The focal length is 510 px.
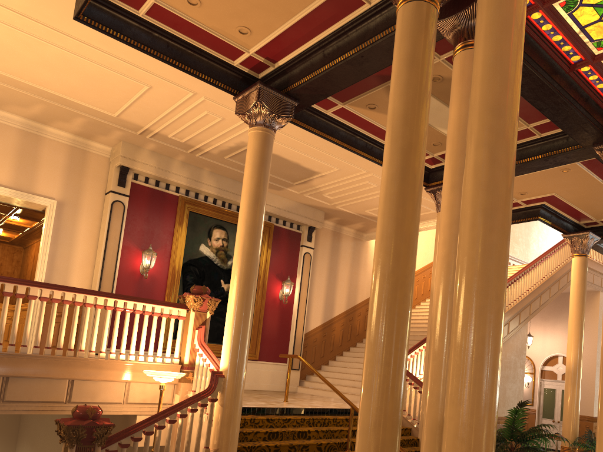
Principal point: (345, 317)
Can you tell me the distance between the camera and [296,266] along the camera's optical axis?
13.4 meters

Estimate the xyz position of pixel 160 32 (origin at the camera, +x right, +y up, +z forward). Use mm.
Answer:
(-2280, 3502, 6299)

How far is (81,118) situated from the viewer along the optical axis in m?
9.24

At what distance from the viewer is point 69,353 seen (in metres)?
6.54

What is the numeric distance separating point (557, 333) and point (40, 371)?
1716cm

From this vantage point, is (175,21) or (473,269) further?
(175,21)

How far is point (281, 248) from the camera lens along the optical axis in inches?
517

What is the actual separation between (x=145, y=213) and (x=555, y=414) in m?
15.5

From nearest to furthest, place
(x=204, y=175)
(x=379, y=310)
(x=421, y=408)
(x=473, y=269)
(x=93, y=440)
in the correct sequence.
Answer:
(x=473, y=269)
(x=379, y=310)
(x=93, y=440)
(x=421, y=408)
(x=204, y=175)

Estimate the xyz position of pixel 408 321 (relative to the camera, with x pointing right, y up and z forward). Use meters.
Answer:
(0.53, -0.04, 4.06)

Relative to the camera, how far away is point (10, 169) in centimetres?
937

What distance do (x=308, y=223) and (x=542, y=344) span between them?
10941 millimetres

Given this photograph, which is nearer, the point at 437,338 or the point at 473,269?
the point at 473,269

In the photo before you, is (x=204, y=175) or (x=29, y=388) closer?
(x=29, y=388)

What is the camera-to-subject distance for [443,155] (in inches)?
362

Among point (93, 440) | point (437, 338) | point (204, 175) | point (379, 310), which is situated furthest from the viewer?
point (204, 175)

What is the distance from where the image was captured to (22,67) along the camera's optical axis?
25.3 feet

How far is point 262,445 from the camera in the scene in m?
7.16

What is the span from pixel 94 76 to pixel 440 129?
5408 mm

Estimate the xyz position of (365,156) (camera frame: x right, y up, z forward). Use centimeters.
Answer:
(37, 279, 888)

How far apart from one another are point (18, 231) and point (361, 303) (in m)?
9.04

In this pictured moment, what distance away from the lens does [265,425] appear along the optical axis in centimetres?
789

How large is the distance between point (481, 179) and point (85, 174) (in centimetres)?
929
